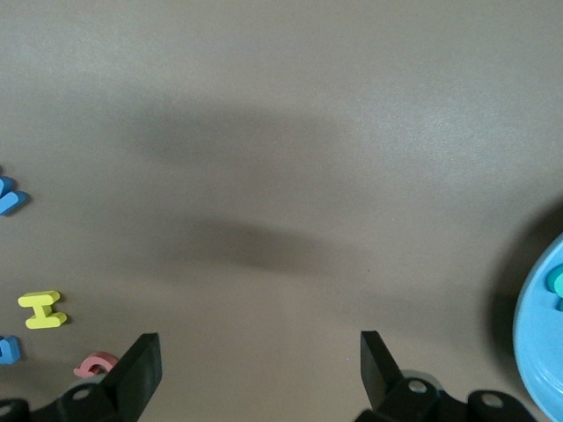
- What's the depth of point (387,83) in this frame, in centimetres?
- Estimated at 21.9 cm.
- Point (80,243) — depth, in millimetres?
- Somewhere near 269 mm.
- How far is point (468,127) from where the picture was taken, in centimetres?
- It's about 22.0 cm away.
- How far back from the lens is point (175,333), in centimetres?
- Depth: 27.9 cm.
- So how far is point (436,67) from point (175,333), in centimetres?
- Close to 27.5 cm.
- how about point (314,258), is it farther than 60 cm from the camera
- No
